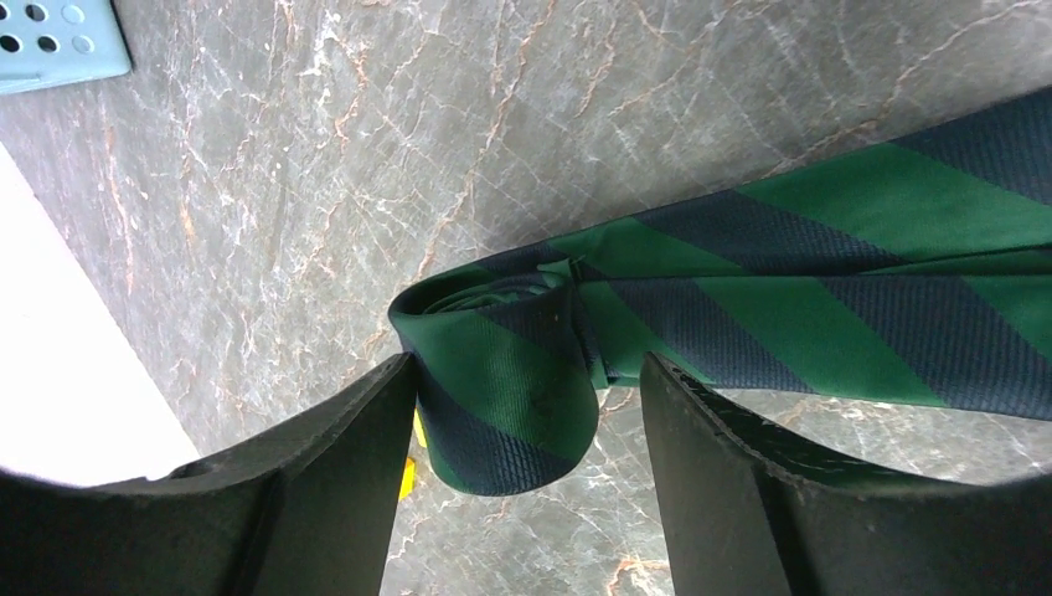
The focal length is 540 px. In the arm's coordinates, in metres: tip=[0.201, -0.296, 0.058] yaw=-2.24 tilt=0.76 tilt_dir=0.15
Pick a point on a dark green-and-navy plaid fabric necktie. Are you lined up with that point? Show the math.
Dark green-and-navy plaid fabric necktie: pixel (845, 279)
Spot straight below the gripper: (527, 366)
Offset right in the image ≈ 0.069 m
Offset up in the image ≈ 0.027 m
Image right, in the arm's axes = (cos(yaw), sin(yaw)) = (cos(-2.24), sin(-2.24)) = (-0.620, -0.784)
Image up, in the arm's axes = (-sin(yaw), cos(yaw)) = (0.784, -0.620)
Move = offset right × image right + offset up × image up = 0.069 × (-0.620, -0.784) + 0.027 × (0.784, -0.620) = (-0.022, -0.071) m
New position = tip + move = (0.201, -0.296) + (-0.022, -0.071) = (0.179, -0.367) m
Distance to move = √((-0.022)² + (-0.071)²) = 0.074 m
Lined up (within 0.02 m)? 0.074 ≥ 0.02, so no
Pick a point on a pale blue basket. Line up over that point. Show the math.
Pale blue basket: pixel (63, 49)
Spot straight below the gripper: (527, 366)
Offset right in the image ≈ -0.315 m
Offset up in the image ≈ 0.092 m
Image right, in the arm's axes = (cos(yaw), sin(yaw)) = (cos(-2.24), sin(-2.24)) = (-0.620, -0.784)
Image up, in the arm's axes = (-sin(yaw), cos(yaw)) = (0.784, -0.620)
Move = offset right × image right + offset up × image up = -0.315 × (-0.620, -0.784) + 0.092 × (0.784, -0.620) = (0.267, 0.190) m
New position = tip + move = (0.201, -0.296) + (0.267, 0.190) = (0.468, -0.106) m
Distance to move = √(0.267² + 0.190²) = 0.328 m
Lined up to begin with (within 0.02 m)? 0.328 ≥ 0.02, so no
